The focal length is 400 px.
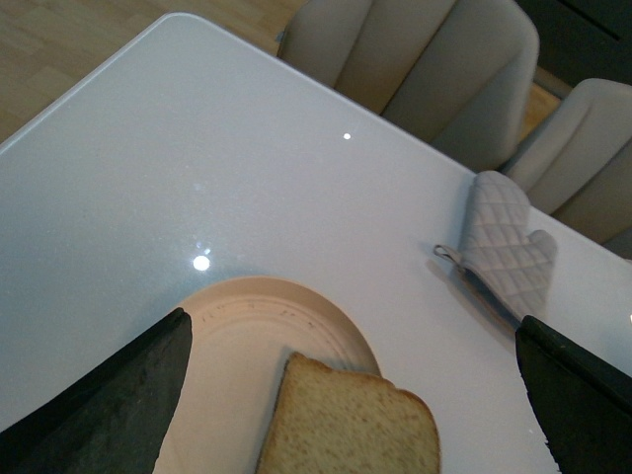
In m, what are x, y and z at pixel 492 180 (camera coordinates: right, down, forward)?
(0.277, -0.097, 0.615)

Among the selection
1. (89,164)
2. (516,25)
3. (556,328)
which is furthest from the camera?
(516,25)

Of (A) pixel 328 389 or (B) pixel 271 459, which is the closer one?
(B) pixel 271 459

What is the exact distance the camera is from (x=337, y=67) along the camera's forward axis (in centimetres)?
76.8

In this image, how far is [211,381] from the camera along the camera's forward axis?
32.7cm

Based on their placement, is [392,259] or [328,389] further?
[392,259]

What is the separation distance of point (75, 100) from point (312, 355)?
14.70 inches

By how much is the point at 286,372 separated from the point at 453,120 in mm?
643

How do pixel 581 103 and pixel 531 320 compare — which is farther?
pixel 581 103

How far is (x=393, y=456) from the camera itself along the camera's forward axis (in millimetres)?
312

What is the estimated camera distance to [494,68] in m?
0.716

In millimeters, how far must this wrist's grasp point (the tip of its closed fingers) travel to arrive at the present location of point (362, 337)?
282

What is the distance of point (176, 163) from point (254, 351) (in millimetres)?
227

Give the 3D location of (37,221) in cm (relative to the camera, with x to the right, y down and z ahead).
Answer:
(-24.8, -1.8, 34.8)

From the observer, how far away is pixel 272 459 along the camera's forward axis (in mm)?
296

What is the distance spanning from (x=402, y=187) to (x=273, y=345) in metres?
0.317

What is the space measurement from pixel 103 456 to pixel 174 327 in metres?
0.029

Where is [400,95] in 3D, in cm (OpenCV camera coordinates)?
(17.7, -30.6, 81.7)

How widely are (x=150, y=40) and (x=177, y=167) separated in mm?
215

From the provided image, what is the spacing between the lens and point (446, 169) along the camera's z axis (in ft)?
2.098

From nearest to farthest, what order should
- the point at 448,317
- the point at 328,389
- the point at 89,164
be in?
1. the point at 328,389
2. the point at 89,164
3. the point at 448,317

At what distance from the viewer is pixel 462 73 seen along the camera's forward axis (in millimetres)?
739

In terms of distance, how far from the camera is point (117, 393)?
2.75 inches

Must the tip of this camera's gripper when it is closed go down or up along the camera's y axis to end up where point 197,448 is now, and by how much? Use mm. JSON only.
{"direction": "down", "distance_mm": 135}

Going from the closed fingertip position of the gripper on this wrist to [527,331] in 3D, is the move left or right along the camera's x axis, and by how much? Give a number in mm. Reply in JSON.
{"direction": "right", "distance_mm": 43}

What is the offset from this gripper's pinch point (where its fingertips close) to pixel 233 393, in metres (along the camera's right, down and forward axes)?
(-0.077, 0.105, 0.228)

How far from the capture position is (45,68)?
1287 mm
